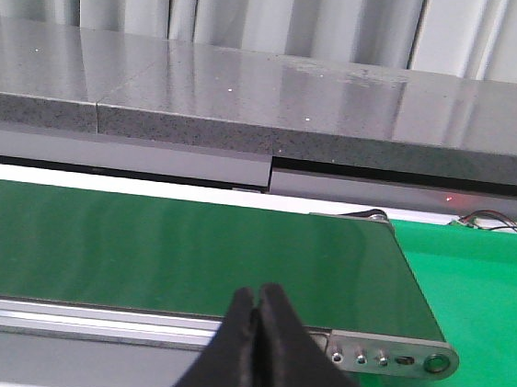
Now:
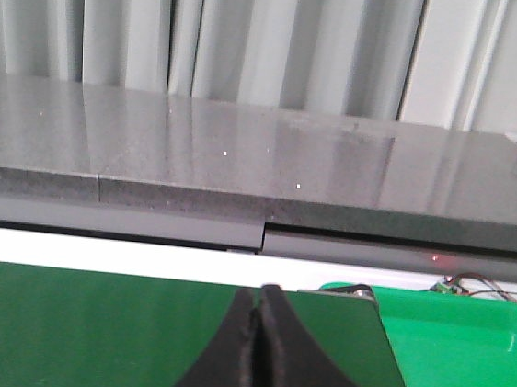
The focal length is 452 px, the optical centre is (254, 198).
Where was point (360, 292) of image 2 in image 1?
[374, 217]
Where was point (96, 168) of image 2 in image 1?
[94, 97]
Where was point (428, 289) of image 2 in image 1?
[444, 224]
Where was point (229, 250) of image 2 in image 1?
[235, 189]
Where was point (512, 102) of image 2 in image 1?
out of view
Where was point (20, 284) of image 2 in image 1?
[14, 200]
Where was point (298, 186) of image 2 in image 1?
[307, 119]
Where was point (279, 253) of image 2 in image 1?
[287, 192]
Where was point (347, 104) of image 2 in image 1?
[355, 53]
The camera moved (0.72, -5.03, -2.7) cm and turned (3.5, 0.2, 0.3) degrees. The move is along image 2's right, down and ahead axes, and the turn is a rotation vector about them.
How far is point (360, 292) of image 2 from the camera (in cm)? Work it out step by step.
Same point in image 1: (374, 217)
Lens distortion: small
Without the rotation = (374, 217) rotated by (-3.5, -0.2, -0.3) degrees = (373, 244)
Shift in y = 244 − 292 = -48 px
Pixels from centre = 244 − 198 = 46 px
Depth = (focal length × move down − pixels from centre × move ahead) / shift = (452 × (-5.03) − 46 × (-2.7)) / (-48) = (-2273.56 − (-124.2)) / (-48) = -2149.36 / (-48) = 44.8 cm
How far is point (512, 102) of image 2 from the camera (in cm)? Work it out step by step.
Same point in image 1: out of view, so can't triangulate
Depth by eye ≈ 114.8 cm
